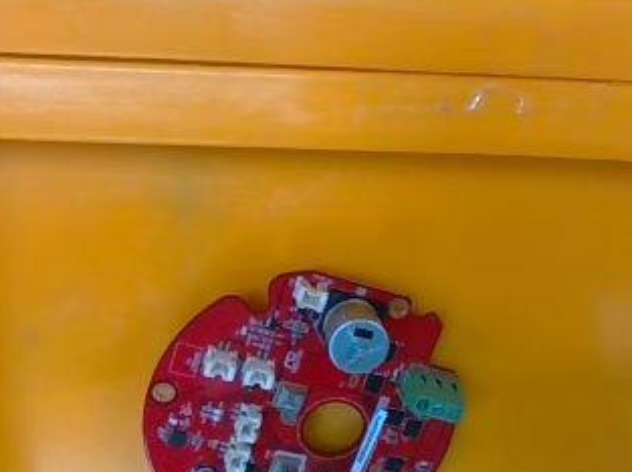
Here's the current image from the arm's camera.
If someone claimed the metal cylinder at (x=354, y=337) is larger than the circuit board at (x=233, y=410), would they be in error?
yes
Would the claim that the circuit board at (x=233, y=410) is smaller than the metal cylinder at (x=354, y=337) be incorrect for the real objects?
yes
